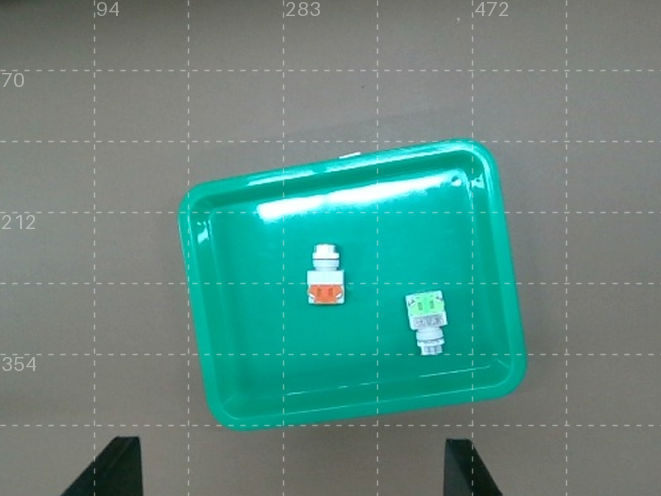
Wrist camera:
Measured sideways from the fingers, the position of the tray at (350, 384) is 34 mm to the right.
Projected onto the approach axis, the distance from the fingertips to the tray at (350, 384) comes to 379 mm.
